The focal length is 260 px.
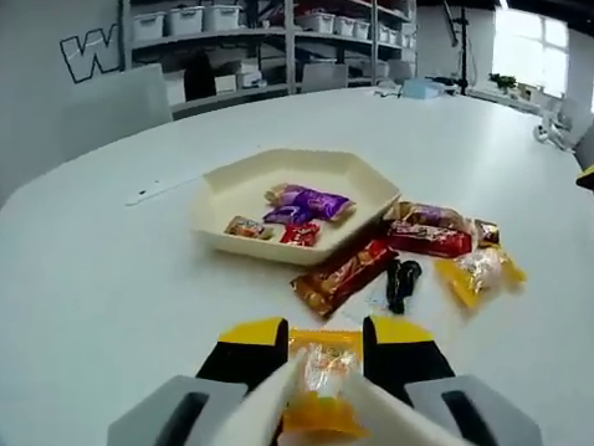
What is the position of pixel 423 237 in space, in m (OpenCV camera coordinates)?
(0.105, 0.014, 0.203)

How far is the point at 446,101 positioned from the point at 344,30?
2.082 metres

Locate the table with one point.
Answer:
[82,290]

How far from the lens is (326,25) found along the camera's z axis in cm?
220.2

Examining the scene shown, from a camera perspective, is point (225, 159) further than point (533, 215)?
Yes

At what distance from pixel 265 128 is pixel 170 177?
11.53 inches

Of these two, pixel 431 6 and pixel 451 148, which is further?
pixel 431 6

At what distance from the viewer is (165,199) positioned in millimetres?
320

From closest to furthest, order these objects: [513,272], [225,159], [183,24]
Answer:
[513,272] < [225,159] < [183,24]

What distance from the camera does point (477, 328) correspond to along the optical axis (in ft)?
0.462

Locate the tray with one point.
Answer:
(292,203)

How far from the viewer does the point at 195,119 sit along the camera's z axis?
792mm

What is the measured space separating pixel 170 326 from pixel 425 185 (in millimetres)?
323

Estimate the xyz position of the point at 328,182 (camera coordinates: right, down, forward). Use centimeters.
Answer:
(3.8, -4.9, 31.1)

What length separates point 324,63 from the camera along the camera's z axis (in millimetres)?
2168

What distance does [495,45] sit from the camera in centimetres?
300.1

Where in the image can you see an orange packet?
(322, 390)

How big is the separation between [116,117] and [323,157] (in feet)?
2.899

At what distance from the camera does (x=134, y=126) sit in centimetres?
79.6

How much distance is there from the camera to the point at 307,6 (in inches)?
95.04
